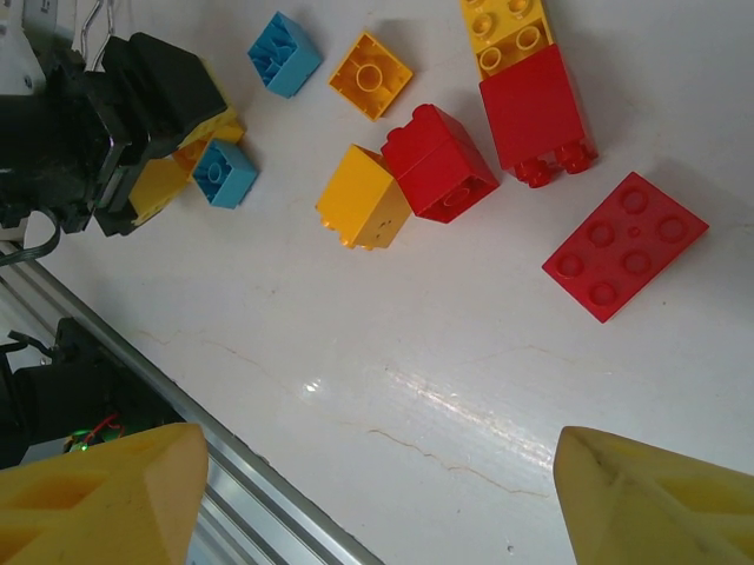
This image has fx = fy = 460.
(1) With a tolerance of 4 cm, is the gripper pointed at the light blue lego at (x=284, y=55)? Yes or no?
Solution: no
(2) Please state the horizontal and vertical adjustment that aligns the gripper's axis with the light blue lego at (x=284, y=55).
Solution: left: 5.7 cm; up: 7.0 cm
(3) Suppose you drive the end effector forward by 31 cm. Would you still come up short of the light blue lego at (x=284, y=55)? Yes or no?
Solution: no
